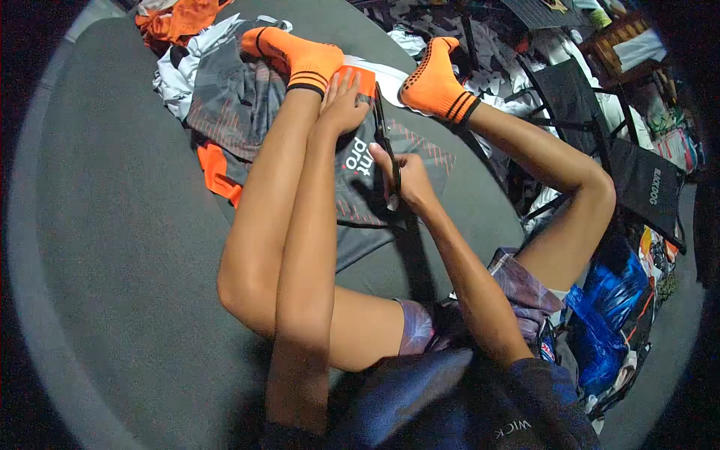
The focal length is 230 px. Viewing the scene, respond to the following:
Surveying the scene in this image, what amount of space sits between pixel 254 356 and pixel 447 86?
0.536 metres

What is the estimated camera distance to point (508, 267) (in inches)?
15.14

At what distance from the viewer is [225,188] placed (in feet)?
1.234

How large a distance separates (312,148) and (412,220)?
0.676 ft

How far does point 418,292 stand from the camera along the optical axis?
414 millimetres

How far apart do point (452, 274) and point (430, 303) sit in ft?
0.409

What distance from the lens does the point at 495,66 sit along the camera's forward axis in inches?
28.73

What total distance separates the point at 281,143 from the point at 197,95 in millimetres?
281

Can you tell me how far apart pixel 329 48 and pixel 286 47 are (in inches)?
3.29

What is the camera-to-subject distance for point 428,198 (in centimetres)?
31.6

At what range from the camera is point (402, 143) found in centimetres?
38.4

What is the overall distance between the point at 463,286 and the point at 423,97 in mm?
326

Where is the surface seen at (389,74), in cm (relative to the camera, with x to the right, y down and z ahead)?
(5.8, -30.6, 37.8)

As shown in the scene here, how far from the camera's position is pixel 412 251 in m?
0.404

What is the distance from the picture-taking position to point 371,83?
37.4cm

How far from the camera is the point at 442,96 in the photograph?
0.349 metres

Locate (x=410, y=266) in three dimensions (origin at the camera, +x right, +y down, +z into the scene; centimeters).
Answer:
(9.2, 6.7, 40.9)

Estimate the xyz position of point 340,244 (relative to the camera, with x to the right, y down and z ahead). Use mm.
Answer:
(-34, 25, 403)
